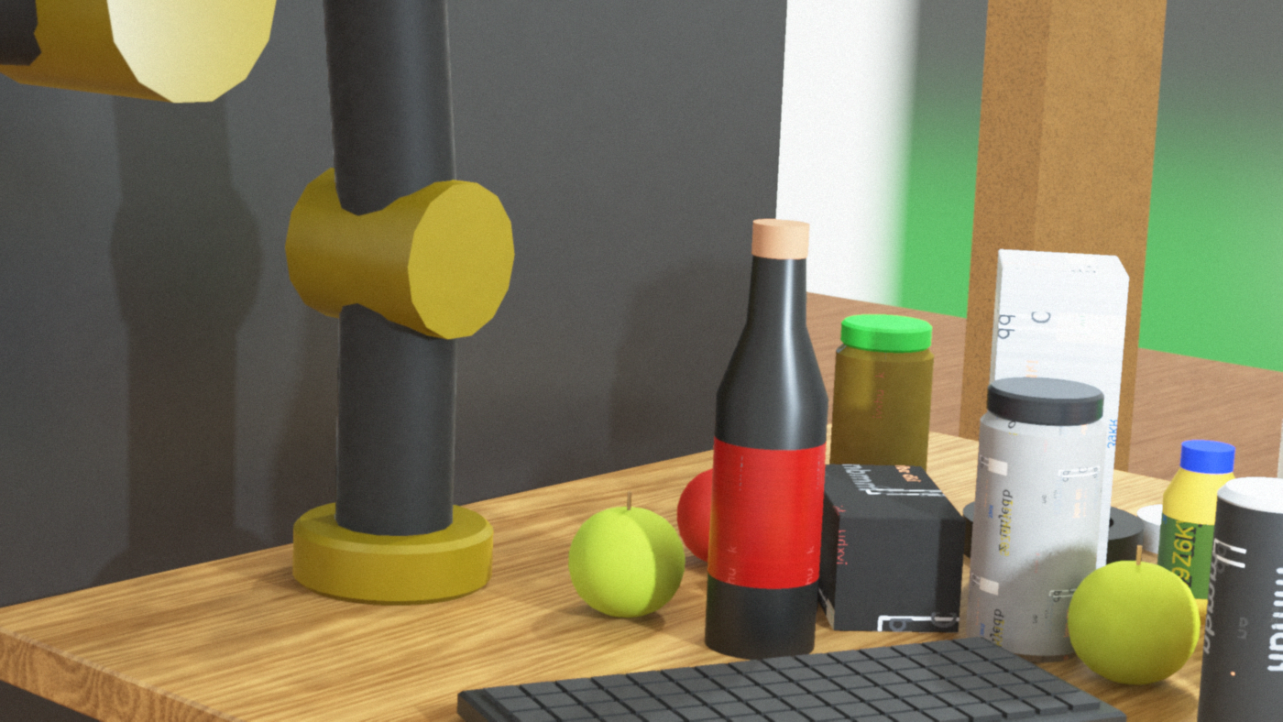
Question: Pick the farther one: the point at <662, 92> or the keyboard at <810, 691>.
Answer: The point at <662, 92>

Question: How far does the camera sit from the jar at <1035, 512> (feet)?
Answer: About 4.2 ft

Question: Please report the distance between the lens and the point at <928, 673>. Give it in feet.
Answer: About 4.0 ft

